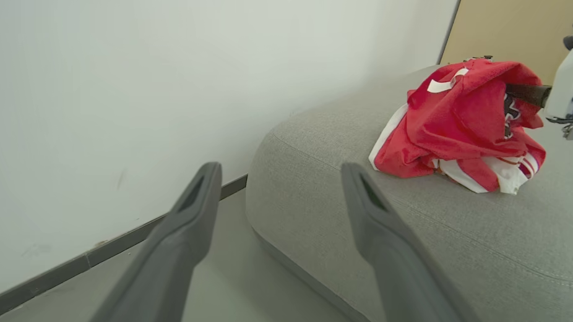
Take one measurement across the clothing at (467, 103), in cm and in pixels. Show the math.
Real size ≈ 17.1 cm
Edge pixels: (452, 178), (476, 59)
Apparent size = √((476 - 452)² + (178 - 59)²) = 121 px
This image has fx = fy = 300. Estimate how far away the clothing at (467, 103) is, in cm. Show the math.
Distance from the camera = focal length · real size / apparent size = 300 · 17.1 / 121 = 42.4 cm
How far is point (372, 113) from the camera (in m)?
0.64
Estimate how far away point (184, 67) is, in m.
0.66
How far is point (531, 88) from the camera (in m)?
0.37
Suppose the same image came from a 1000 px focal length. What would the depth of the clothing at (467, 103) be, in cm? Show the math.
Distance from the camera = focal length · real size / apparent size = 1000 · 17.1 / 121 = 141.3 cm
